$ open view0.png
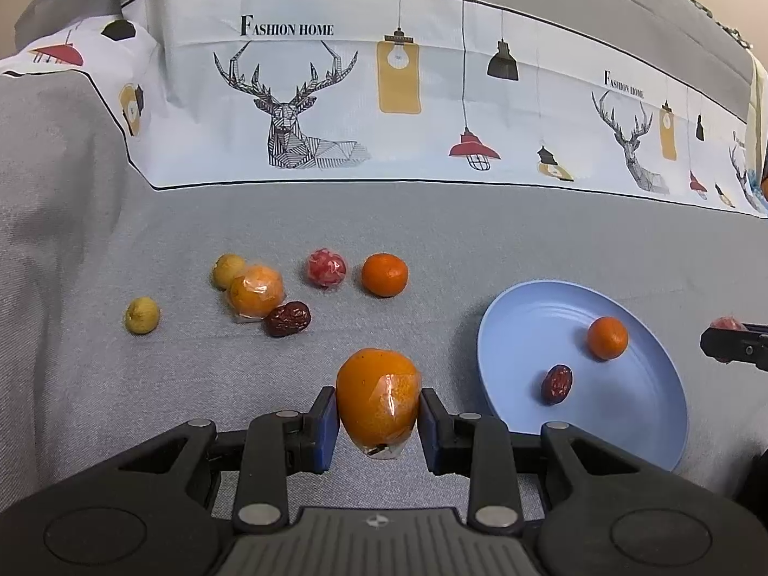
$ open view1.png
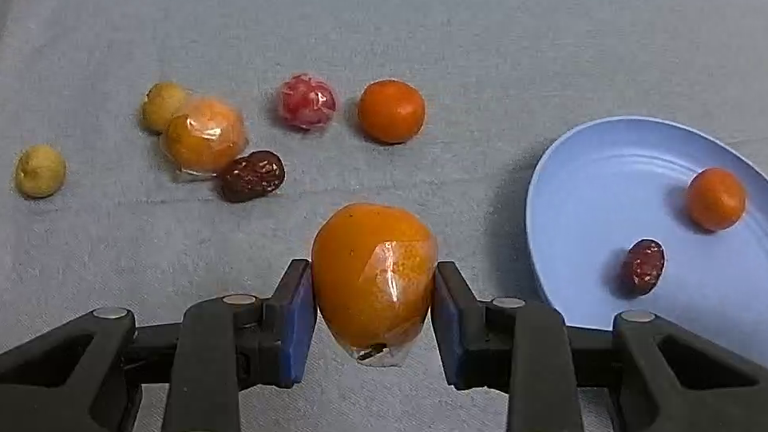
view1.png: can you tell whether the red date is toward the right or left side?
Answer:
Right.
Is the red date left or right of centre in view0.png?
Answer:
Right.
